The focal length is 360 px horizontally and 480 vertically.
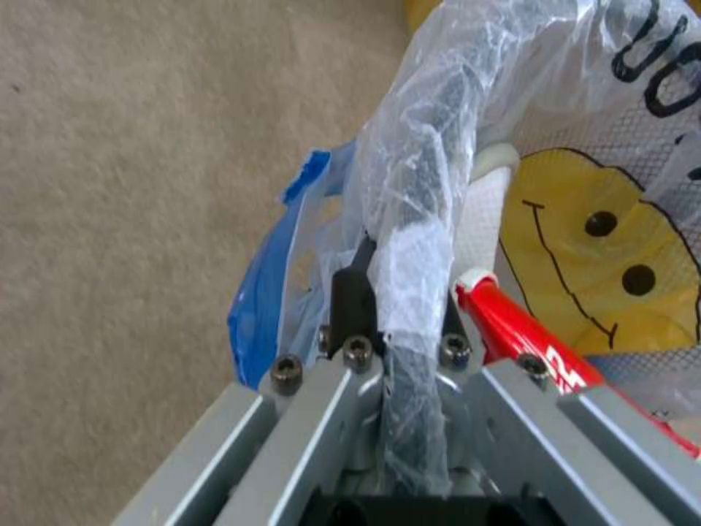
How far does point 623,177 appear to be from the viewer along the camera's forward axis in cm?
18.3

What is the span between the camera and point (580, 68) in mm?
149

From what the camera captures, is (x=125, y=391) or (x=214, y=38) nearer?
(x=125, y=391)

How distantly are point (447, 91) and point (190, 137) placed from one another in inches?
16.45

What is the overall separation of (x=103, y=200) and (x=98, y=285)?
0.07 metres

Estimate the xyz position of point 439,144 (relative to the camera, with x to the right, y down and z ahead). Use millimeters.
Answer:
(27, -27, 108)

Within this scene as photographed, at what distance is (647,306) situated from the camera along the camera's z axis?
195 millimetres

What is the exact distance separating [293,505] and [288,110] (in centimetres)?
52.4

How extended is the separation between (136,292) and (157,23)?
0.982ft

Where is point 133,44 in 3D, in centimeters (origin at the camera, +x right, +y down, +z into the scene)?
(-27.9, -21.1, 45.7)

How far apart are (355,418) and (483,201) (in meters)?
0.11

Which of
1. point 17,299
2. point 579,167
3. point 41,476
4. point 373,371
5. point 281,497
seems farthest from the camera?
point 17,299

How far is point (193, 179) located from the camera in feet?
1.42

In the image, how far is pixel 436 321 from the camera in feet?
0.31

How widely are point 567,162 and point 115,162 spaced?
434mm

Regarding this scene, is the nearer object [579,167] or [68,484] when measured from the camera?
[579,167]

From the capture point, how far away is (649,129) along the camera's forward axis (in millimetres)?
164

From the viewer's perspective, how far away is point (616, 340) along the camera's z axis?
8.11 inches

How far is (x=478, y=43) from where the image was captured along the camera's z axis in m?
0.12

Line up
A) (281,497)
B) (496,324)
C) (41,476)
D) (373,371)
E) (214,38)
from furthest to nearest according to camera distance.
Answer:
(214,38)
(41,476)
(496,324)
(373,371)
(281,497)

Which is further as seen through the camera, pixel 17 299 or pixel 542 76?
pixel 17 299

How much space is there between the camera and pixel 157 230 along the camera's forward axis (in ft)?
1.28

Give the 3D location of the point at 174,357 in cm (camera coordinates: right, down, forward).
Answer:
(-17.4, 7.1, 35.2)
